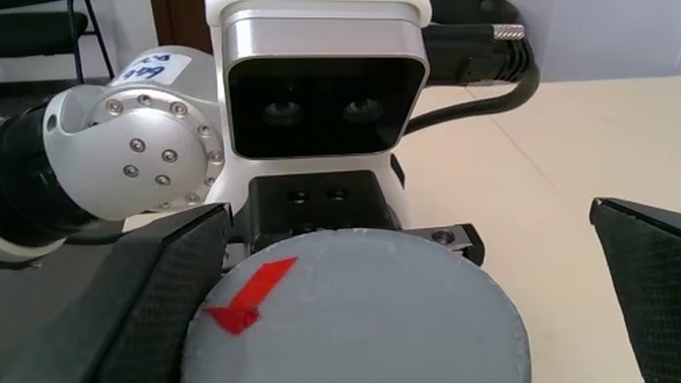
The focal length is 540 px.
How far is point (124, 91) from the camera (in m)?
0.208
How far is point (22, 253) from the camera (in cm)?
25.0
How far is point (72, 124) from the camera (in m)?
0.217
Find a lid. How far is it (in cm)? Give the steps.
Position in the image: (360, 376)
Edge pixels: (182, 367), (529, 367)
Size in pixels = 529 − 182 = 347 px
True size ≈ 4.7 cm
Depth = focal length × true size / size in pixels = 540 × 4.7 / 347 = 7.3 cm
